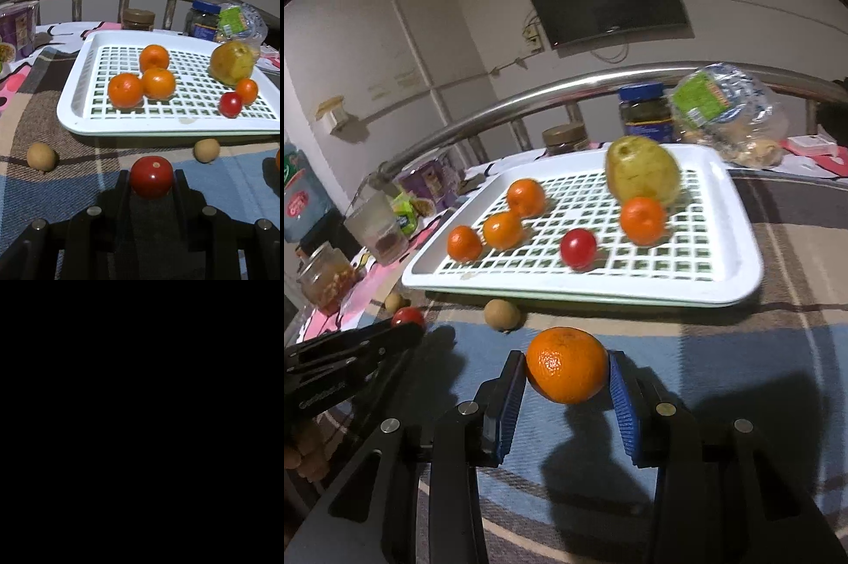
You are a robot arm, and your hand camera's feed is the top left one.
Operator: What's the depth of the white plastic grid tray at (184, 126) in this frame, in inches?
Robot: About 6.2 inches
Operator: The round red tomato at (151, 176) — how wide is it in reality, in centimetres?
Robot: About 2.7 centimetres
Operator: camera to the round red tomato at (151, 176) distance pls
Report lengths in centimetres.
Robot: About 11.0 centimetres
